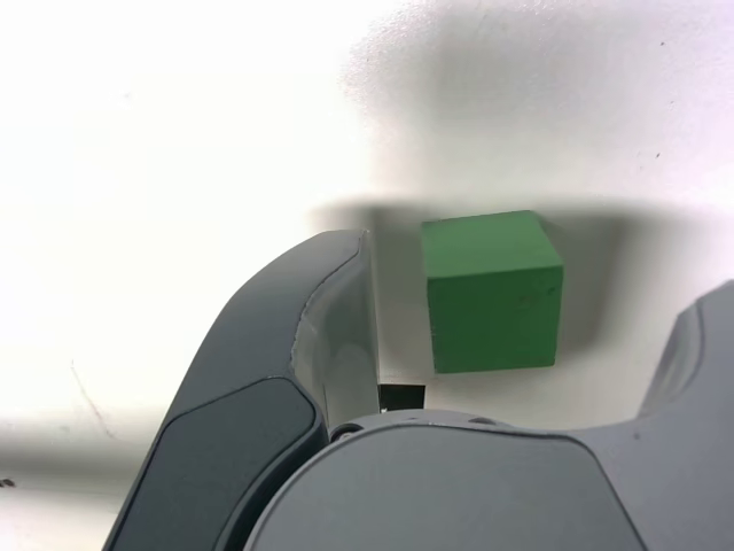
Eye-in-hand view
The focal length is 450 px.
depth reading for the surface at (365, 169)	16 centimeters
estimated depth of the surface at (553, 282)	13 centimeters
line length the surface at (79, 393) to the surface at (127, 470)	7 centimeters
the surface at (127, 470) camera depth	27 centimeters
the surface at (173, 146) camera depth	16 centimeters
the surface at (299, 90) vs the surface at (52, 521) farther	the surface at (52, 521)
